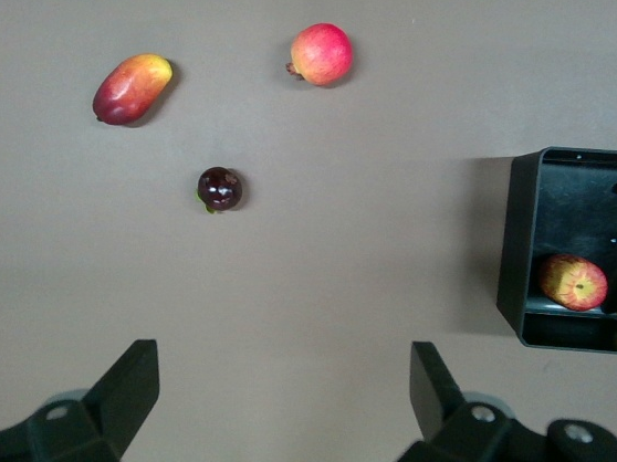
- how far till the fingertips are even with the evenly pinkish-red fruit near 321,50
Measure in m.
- Around 0.383 m to go.
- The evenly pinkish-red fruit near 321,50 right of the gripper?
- yes
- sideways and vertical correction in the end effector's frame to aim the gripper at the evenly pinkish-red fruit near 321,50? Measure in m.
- Shift 0.022 m to the right and 0.216 m up.
